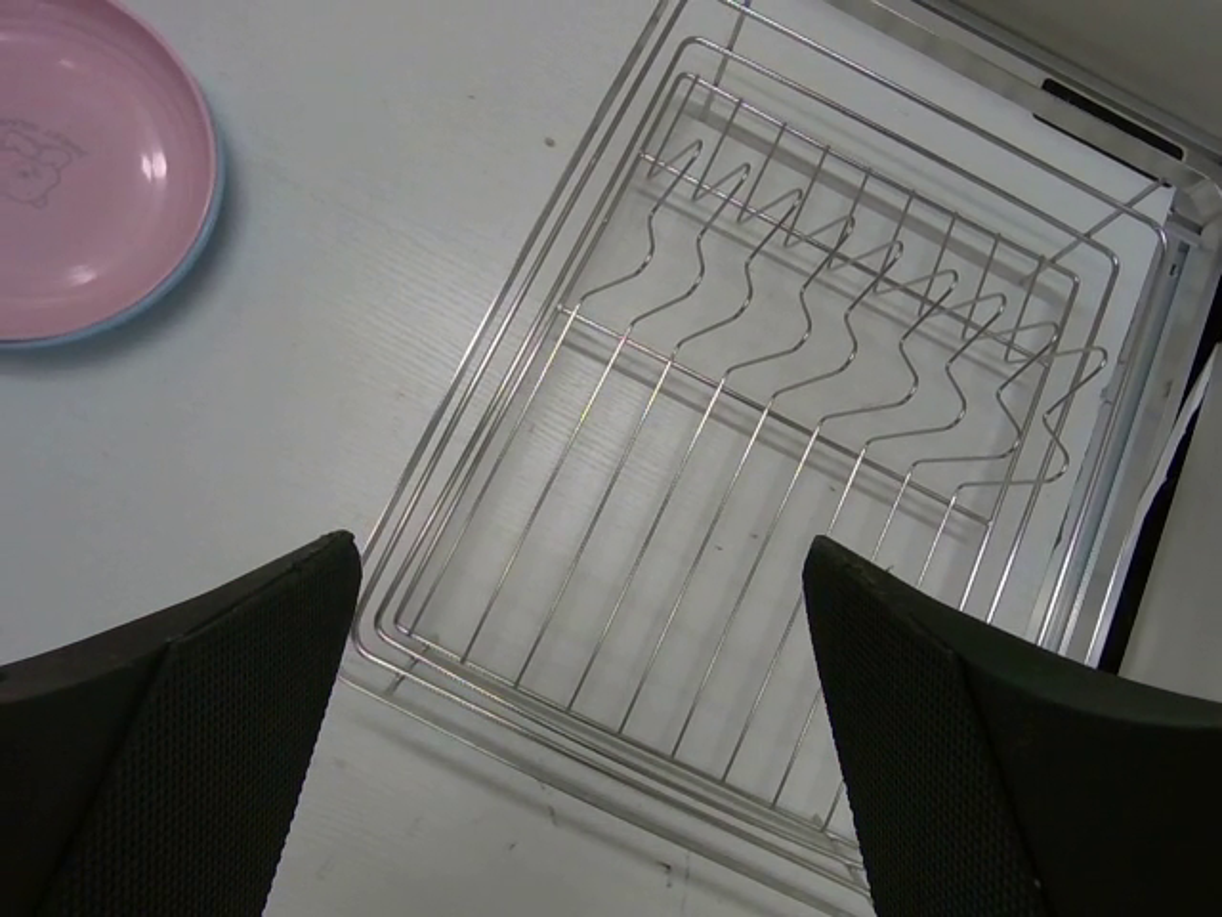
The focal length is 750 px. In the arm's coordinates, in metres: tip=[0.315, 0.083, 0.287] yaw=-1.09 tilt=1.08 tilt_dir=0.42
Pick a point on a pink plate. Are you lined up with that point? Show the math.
Pink plate: pixel (107, 138)
Going straight down, the gripper lands at: (547, 590)
Offset right in the picture ≈ -0.260 m
Offset up in the picture ≈ 0.253 m
Picture right, in the arm's axes = (cos(yaw), sin(yaw)) = (cos(-1.09), sin(-1.09)) = (0.462, -0.887)
Picture up, in the arm's axes = (-sin(yaw), cos(yaw)) = (0.887, 0.462)
Move = offset right · picture right + offset up · picture up = -0.260 · (0.462, -0.887) + 0.253 · (0.887, 0.462) = (0.104, 0.348) m
Target = tip + move = (0.315, 0.083) + (0.104, 0.348) = (0.419, 0.431) m
Distance to move = √(0.104² + 0.348²) = 0.363 m
Lined up (within 0.02 m)? 0.363 ≥ 0.02, so no
